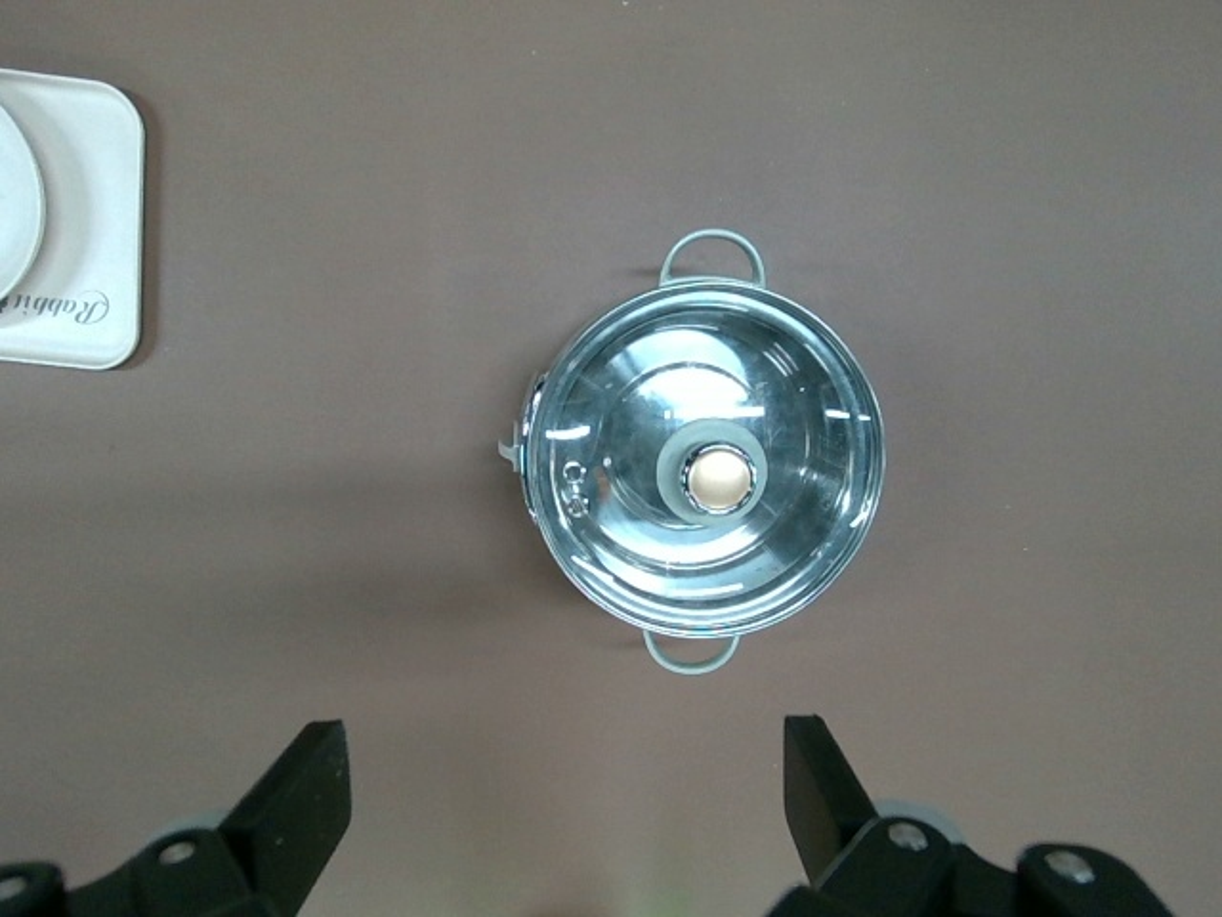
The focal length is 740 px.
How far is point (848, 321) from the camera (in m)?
0.621
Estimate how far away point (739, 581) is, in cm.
54.9
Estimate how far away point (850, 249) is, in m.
0.613
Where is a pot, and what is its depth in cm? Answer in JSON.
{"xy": [694, 449], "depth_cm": 45.4}
